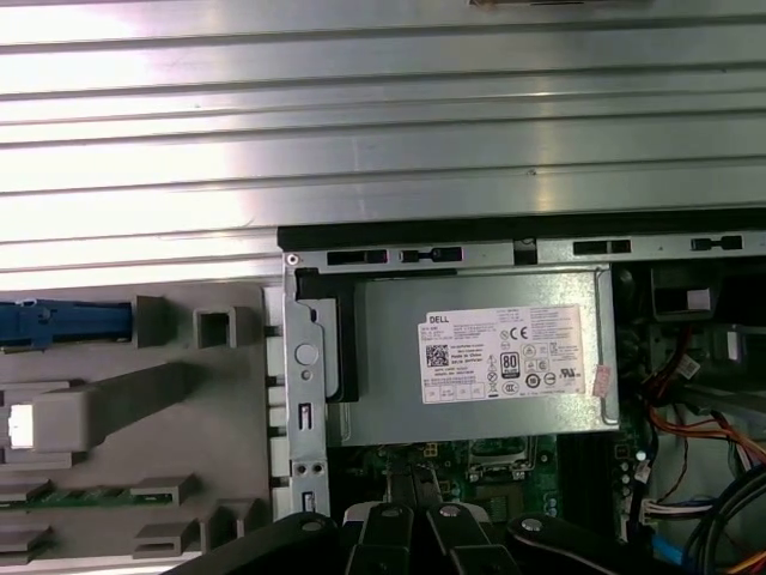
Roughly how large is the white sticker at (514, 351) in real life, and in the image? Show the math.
Physical span ≈ 7.6 cm
Opposite edges: (421, 358), (582, 347)
Apparent span = √((582 - 421)² + (358 - 347)²) = 161 px
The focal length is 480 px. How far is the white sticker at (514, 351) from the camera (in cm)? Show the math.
Depth = focal length · physical span / apparent span = 480 · 7.6 / 161 = 22.7 cm
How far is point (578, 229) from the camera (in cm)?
21.3
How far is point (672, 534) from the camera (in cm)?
34.0
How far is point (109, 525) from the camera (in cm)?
35.9
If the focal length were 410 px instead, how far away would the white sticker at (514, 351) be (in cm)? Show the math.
Depth = focal length · physical span / apparent span = 410 · 7.6 / 161 = 19.4 cm
